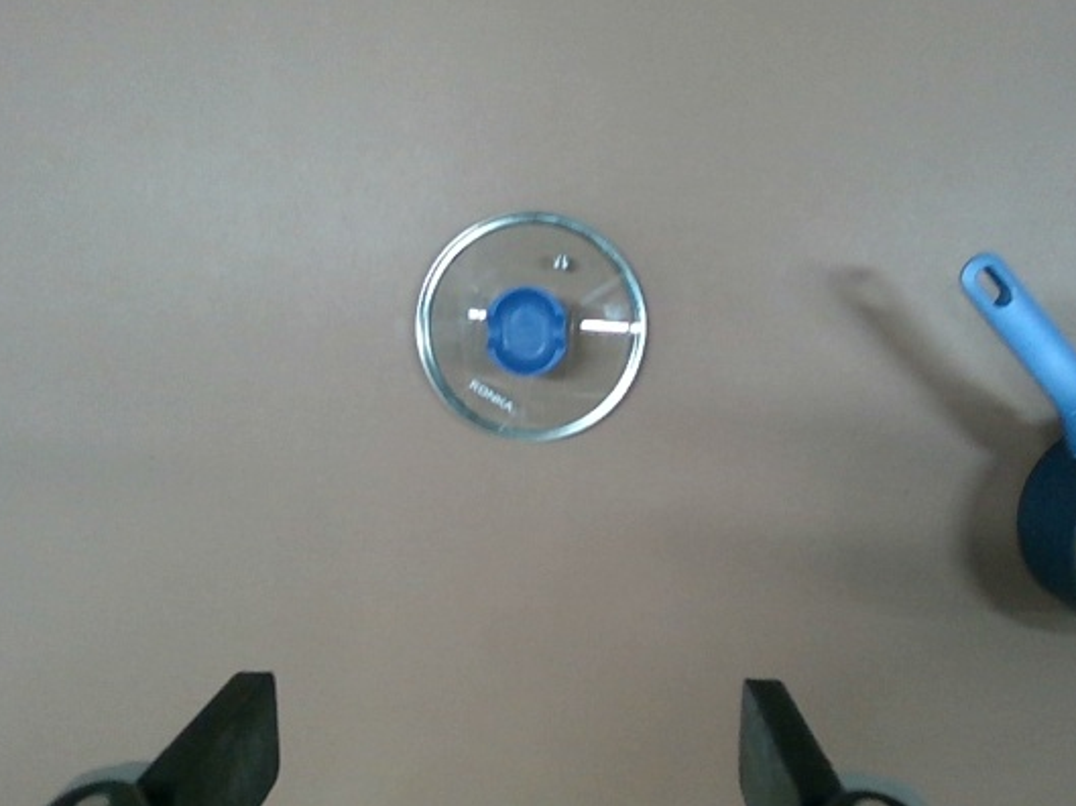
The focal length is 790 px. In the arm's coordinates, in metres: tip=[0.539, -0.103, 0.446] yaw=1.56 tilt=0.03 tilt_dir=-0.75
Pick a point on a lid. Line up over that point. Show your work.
Lid: at (531, 328)
Spot straight below the gripper: (559, 442)
Error right in the image ≈ -0.016 m
Error up in the image ≈ 0.087 m
Image right, in the arm's axes = (cos(yaw), sin(yaw)) = (cos(1.56), sin(1.56)) = (0.011, 1.000)
Image up, in the arm's axes = (-sin(yaw), cos(yaw)) = (-1.000, 0.011)
Move = error right × image right + error up × image up = -0.016 × (0.011, 1.000) + 0.087 × (-1.000, 0.011) = (-0.087, -0.015) m
Goal = tip + move = (0.539, -0.103) + (-0.087, -0.015) = (0.452, -0.118) m
Distance to move = √((-0.087)² + (-0.015)²) = 0.088 m
Lined up before moving (within 0.02 m)? 0.088 ≥ 0.02, so no
